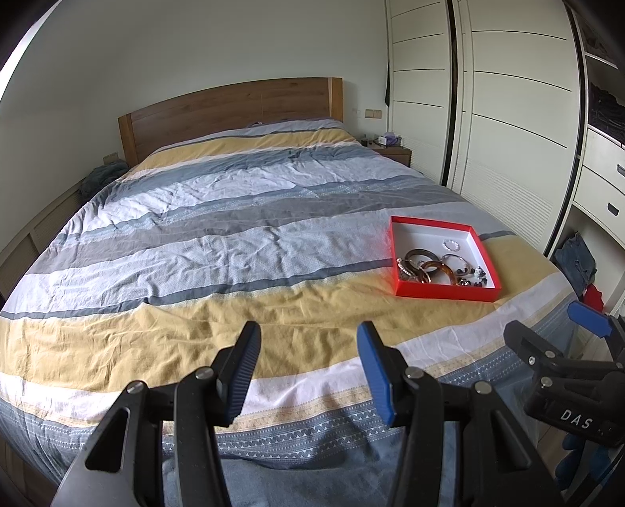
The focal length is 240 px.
what is distance of the surface at (431, 288) to the camera
(a) 35.4 cm
(b) 21.0 cm
a

the surface at (187, 228) vs the surface at (164, 304), which is further away
(a) the surface at (187, 228)
(b) the surface at (164, 304)
a

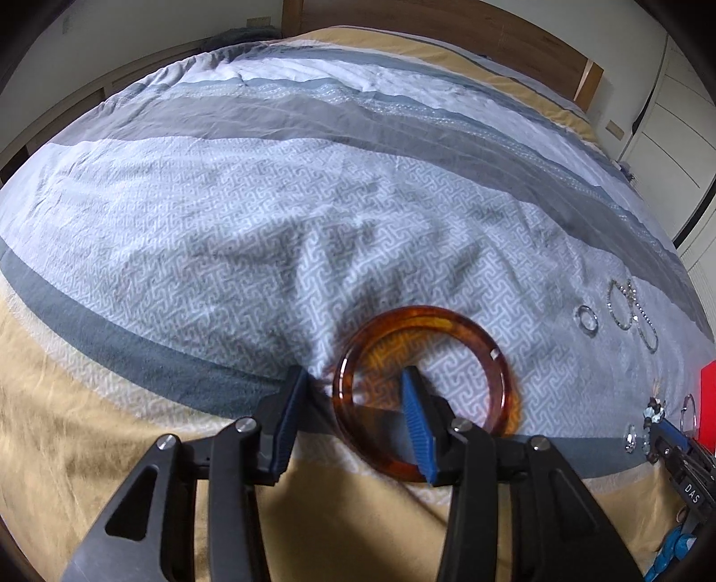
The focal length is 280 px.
what is distance of the surface at (434, 240) to the camera
(a) 13.9 cm
(b) 29.6 cm
a

the surface at (492, 162) vs the surface at (496, 198), which is further away
(a) the surface at (496, 198)
(b) the surface at (492, 162)
b

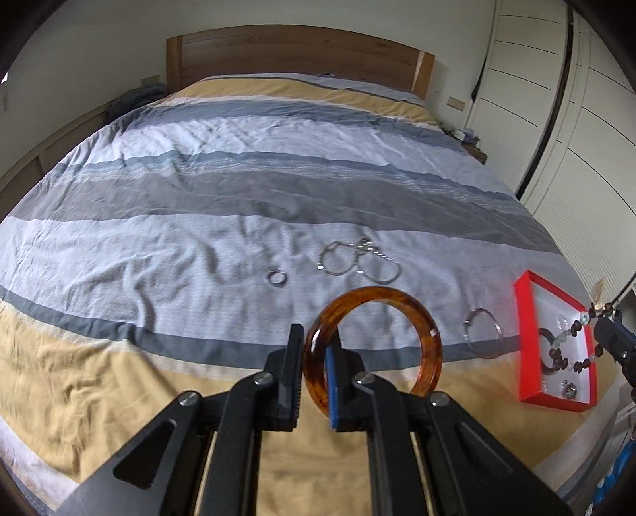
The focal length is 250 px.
what is distance of the surface at (150, 251) to the camera
(a) 38.3 cm
(b) 25.5 cm
(c) 57.5 cm
b

the surface at (412, 114) vs the surface at (392, 203), which is further away
(a) the surface at (392, 203)
(b) the surface at (412, 114)
b

